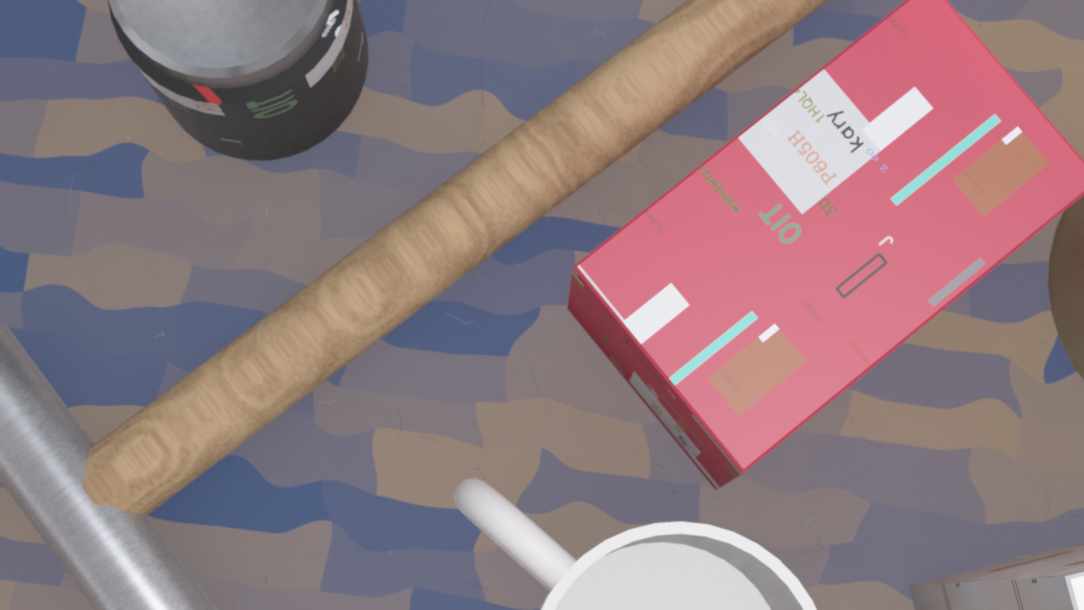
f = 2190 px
(1) Estimate how far from the lens the mug located at 641,569 is. (Unit: m) Just the number.
Solution: 0.622
(2) Please report the distance between the lens and the box located at 824,236. (Unit: m) Just the number.
Solution: 0.558
(3) Distance of the mug located at 641,569 relative to the box located at 824,236 (m)? Just the number.
Solution: 0.121
(4) The spot at 628,351 — depth (m)? Just the number.
Solution: 0.579
